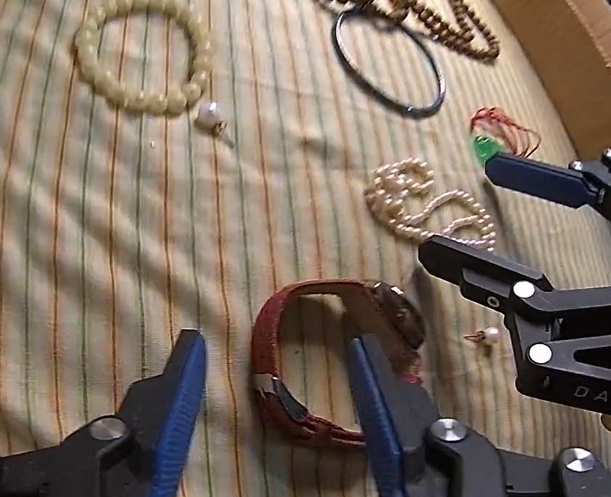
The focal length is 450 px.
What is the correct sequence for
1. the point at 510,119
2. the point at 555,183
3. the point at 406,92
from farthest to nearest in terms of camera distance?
the point at 510,119
the point at 406,92
the point at 555,183

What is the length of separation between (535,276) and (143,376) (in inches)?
5.29

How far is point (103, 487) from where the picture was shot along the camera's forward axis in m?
0.06

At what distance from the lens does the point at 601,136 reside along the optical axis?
0.27m

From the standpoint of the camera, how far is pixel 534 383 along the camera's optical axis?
12.1 centimetres

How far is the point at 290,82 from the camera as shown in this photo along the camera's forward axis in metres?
0.18

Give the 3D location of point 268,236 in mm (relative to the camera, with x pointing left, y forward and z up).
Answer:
(13, 157, 4)

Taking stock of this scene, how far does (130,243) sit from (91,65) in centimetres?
6.8

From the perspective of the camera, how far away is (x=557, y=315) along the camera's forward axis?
0.432 ft

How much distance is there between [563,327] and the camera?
0.13 m

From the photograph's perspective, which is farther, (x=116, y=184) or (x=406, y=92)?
(x=406, y=92)

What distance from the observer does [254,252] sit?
0.15 meters

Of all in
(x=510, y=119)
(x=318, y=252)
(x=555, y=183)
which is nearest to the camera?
(x=318, y=252)

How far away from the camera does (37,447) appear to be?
103mm

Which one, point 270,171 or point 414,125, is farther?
point 414,125

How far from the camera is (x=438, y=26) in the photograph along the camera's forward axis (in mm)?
251

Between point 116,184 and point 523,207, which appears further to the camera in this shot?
point 523,207

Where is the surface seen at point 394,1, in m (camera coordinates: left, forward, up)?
(-0.056, 0.236, 0.147)

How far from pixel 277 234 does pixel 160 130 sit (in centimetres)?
5.6

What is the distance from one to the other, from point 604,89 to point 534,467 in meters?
0.28

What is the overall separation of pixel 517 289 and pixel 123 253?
130mm

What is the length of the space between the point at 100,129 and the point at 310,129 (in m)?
0.08

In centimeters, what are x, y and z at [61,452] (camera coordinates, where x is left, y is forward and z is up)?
(4.3, 6.5, -3.7)
